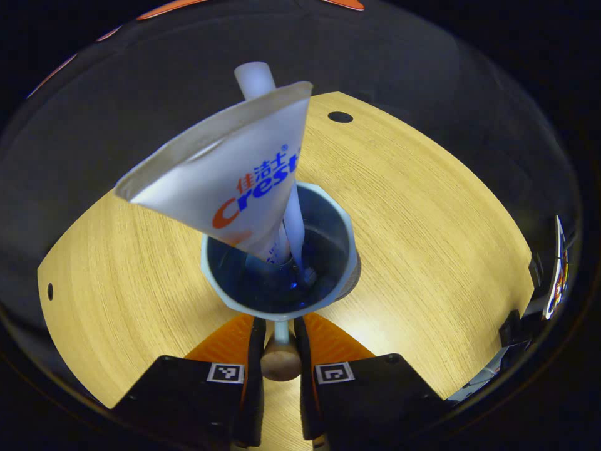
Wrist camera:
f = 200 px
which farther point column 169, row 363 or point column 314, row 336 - Point column 314, row 336.
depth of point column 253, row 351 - 7 cm.
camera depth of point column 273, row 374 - 7 cm.
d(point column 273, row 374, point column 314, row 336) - 3 cm.
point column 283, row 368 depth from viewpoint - 7 cm.
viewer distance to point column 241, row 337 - 9 cm.
